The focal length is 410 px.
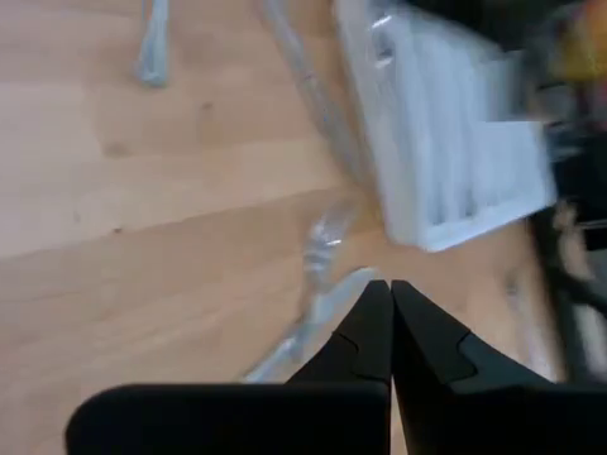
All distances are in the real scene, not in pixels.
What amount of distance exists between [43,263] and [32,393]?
68 millimetres

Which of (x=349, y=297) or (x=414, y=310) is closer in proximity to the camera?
(x=414, y=310)

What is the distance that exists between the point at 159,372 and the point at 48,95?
17.8 centimetres

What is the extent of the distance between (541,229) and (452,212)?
23.7 centimetres

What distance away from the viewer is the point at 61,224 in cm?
24.8

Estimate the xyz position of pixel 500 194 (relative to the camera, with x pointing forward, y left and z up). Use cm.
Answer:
(51.4, -25.9, 4.4)

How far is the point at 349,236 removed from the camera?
1.217 feet

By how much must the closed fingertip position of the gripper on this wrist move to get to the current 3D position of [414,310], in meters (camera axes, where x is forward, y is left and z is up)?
(-0.025, -0.001, 0.003)

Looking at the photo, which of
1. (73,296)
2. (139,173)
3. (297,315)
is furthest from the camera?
(297,315)

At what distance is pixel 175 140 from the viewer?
0.964 feet

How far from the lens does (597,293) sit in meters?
0.544

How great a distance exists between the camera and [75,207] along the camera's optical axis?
25.3cm

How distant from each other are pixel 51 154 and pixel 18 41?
0.067 m

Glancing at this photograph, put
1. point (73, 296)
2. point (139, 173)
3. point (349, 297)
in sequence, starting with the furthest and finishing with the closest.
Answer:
point (349, 297)
point (139, 173)
point (73, 296)

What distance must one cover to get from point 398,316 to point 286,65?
32.4cm

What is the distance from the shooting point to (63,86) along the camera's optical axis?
0.260 m

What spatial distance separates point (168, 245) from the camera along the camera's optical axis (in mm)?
280

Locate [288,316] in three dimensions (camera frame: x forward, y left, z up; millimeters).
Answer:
(322, 10, -70)

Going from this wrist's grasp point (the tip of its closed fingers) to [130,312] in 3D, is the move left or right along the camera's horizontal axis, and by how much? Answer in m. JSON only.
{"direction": "left", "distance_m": 0.126}

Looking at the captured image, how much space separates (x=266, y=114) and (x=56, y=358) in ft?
0.723

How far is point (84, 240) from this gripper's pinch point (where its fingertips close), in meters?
0.208

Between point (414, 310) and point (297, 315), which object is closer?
point (414, 310)

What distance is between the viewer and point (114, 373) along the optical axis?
9.81 inches

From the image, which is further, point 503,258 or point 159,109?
point 503,258

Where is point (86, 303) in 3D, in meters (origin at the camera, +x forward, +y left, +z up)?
(0.248, 0.123, -0.044)

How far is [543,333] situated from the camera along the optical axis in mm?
566

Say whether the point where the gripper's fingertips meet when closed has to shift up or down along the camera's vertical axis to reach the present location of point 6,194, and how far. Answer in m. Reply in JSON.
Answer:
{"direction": "up", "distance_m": 0.038}
